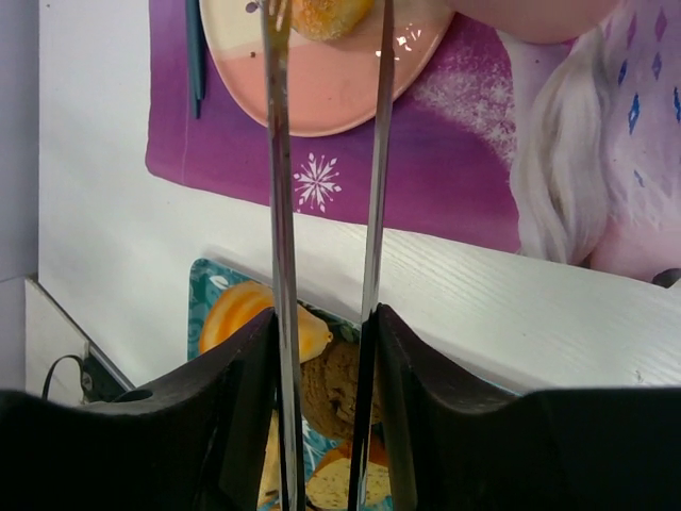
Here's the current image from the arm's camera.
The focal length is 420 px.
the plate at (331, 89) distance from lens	0.276 m
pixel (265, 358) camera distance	0.111 m
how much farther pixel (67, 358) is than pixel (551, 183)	0.402 m
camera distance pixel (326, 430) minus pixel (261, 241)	-0.065 m
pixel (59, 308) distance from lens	0.610 m
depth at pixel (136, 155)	0.429 m
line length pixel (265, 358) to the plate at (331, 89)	0.214 m
